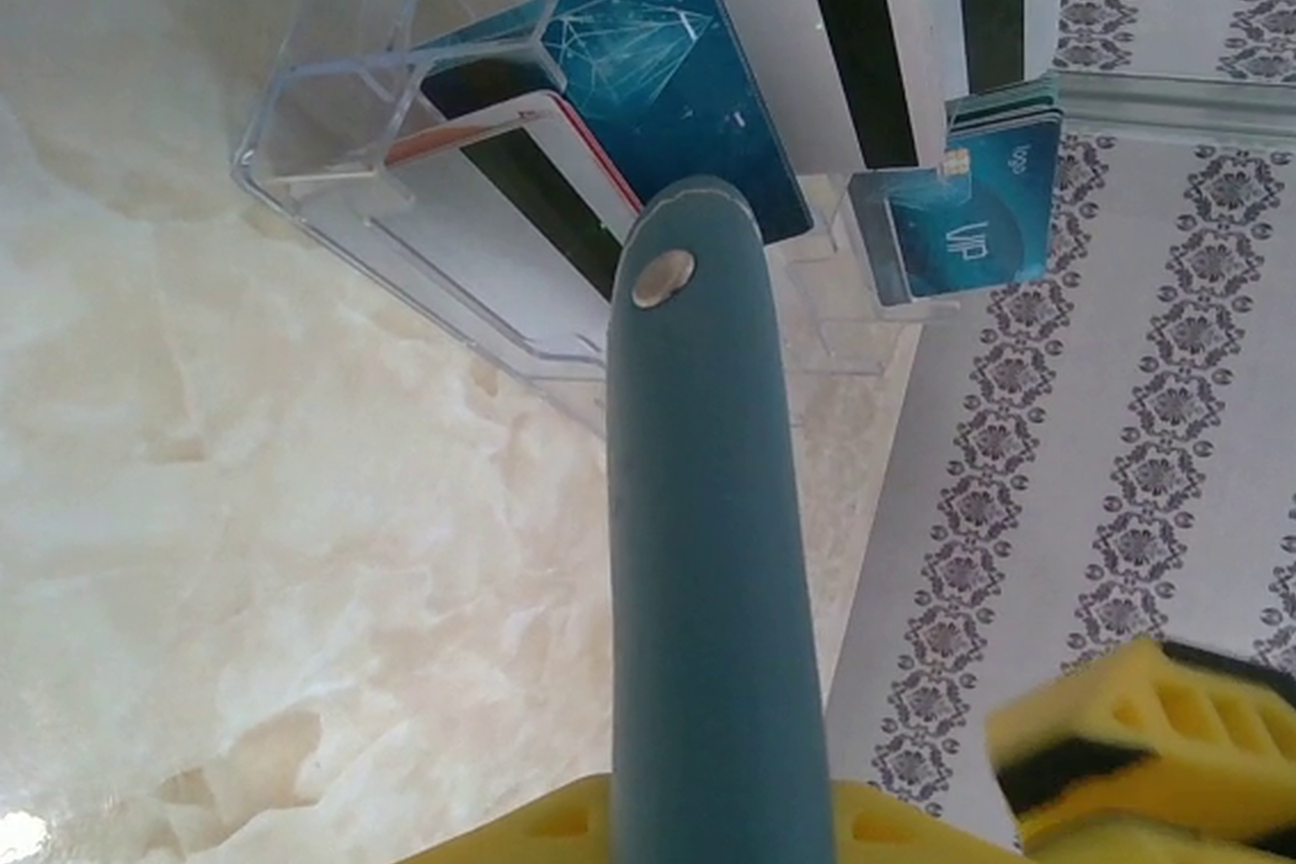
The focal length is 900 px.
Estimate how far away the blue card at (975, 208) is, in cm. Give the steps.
Physical size ~ 5.4 cm
Opposite edges: (859, 232), (1052, 193)
Apparent size = sqrt((1052 - 859)**2 + (232 - 193)**2) = 197 px
Depth = focal length * physical size / apparent size = 900 * 5.4 / 197 = 24.7 cm
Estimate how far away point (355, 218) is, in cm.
17.1
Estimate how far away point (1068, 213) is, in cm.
77.1
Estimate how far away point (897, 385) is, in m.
0.696
